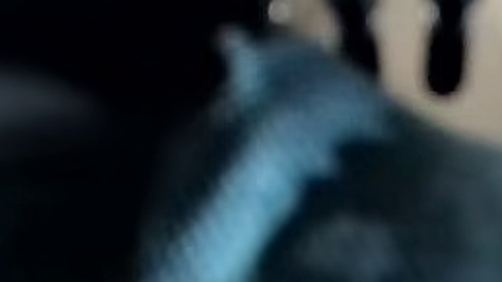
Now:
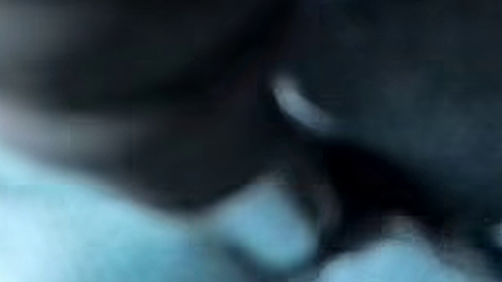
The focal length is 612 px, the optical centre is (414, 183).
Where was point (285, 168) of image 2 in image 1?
moved
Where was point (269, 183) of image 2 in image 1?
moved
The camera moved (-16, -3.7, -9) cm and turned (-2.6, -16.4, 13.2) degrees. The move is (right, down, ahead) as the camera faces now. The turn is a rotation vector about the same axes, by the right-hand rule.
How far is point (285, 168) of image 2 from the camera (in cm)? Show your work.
In image 1: it moved, so can't triangulate
Depth by eye ≈ 8.1 cm
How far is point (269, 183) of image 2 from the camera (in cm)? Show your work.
In image 1: it moved, so can't triangulate
Depth by eye ≈ 8.1 cm
